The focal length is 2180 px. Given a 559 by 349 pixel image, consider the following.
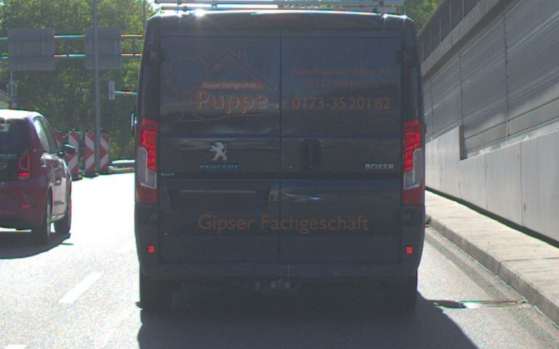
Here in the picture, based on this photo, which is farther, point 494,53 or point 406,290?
point 494,53

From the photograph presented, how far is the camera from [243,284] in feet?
47.7

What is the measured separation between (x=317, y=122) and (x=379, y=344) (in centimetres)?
158

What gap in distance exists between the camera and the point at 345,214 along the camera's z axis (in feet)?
48.1

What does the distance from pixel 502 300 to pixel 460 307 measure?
65 cm

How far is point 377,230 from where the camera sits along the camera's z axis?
48.1ft

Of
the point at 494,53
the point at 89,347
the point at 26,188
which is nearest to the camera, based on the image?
the point at 89,347

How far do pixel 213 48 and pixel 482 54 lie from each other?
16.1m

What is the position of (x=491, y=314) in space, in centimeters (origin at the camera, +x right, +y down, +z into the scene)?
(155, 102, 1599)

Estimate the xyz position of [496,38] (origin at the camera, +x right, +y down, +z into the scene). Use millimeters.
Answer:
(2840, -1767, 28528)

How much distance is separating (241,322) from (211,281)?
3.41 ft

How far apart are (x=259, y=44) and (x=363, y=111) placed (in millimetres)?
833

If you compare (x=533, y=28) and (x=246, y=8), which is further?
(x=533, y=28)

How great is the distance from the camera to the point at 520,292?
17812 millimetres

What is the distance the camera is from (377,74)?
14.6m

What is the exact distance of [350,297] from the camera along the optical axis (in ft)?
50.4

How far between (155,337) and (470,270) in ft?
21.8

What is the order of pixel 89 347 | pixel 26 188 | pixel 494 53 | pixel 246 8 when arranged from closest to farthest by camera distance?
pixel 89 347 < pixel 246 8 < pixel 26 188 < pixel 494 53

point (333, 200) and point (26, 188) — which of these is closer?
point (333, 200)

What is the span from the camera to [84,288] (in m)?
18.4

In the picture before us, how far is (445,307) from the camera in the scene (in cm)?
1660

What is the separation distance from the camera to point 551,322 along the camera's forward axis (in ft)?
50.6

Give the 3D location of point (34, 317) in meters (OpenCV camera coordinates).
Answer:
(-1.76, 1.02, 15.70)
